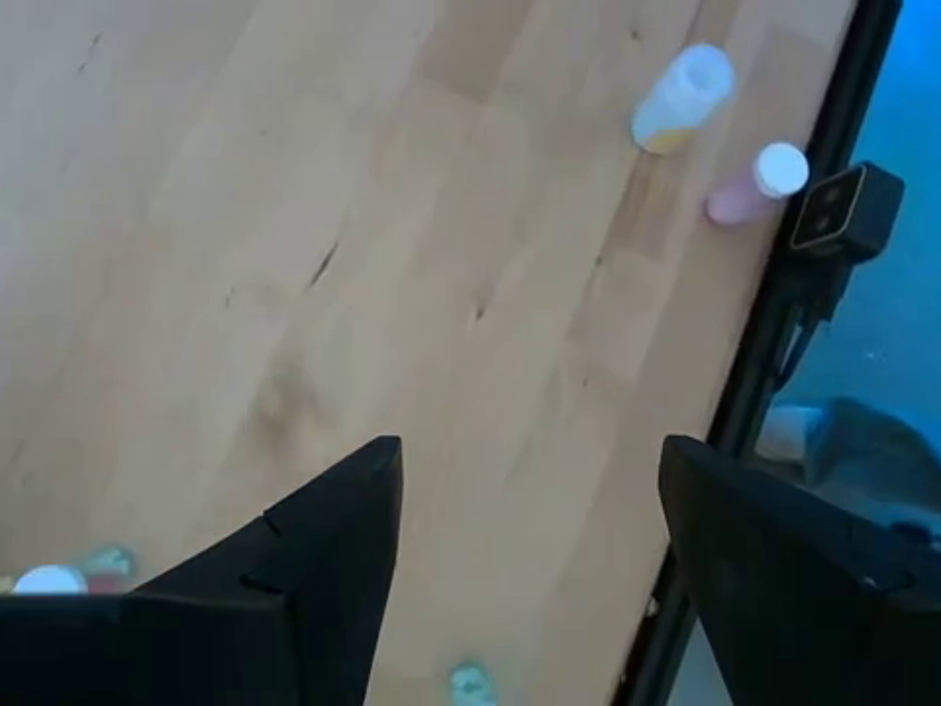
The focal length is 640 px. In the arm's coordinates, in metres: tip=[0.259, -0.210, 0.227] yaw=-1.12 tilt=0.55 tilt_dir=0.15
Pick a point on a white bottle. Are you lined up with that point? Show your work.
White bottle: pixel (693, 87)
Going straight down, the gripper lands at: (414, 469)
Error right in the picture ~ 0.132 m
Error up in the picture ~ 0.188 m
Picture right, in the arm's axes = (cos(yaw), sin(yaw)) = (cos(-1.12), sin(-1.12)) = (0.436, -0.900)
Picture up, in the arm's axes = (-sin(yaw), cos(yaw)) = (0.900, 0.436)
Move = error right * picture right + error up * picture up = 0.132 * (0.436, -0.900) + 0.188 * (0.900, 0.436) = (0.227, -0.037) m
Target = tip + move = (0.259, -0.210) + (0.227, -0.037) = (0.486, -0.247) m
Distance to move = sqrt(0.227**2 + (-0.037)**2) = 0.230 m
Lined up (within 0.02 m)? 0.230 >= 0.02, so no
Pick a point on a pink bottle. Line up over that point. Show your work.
Pink bottle: pixel (749, 195)
Going straight down, the gripper lands at: (414, 469)
Error right in the picture ~ 0.169 m
Error up in the picture ~ 0.139 m
Picture right, in the arm's axes = (cos(yaw), sin(yaw)) = (cos(-1.12), sin(-1.12)) = (0.436, -0.900)
Picture up, in the arm's axes = (-sin(yaw), cos(yaw)) = (0.900, 0.436)
Move = error right * picture right + error up * picture up = 0.169 * (0.436, -0.900) + 0.139 * (0.900, 0.436) = (0.199, -0.091) m
Target = tip + move = (0.259, -0.210) + (0.199, -0.091) = (0.458, -0.301) m
Distance to move = sqrt(0.199**2 + (-0.091)**2) = 0.219 m
Already lined up (within 0.02 m)? 0.219 >= 0.02, so no
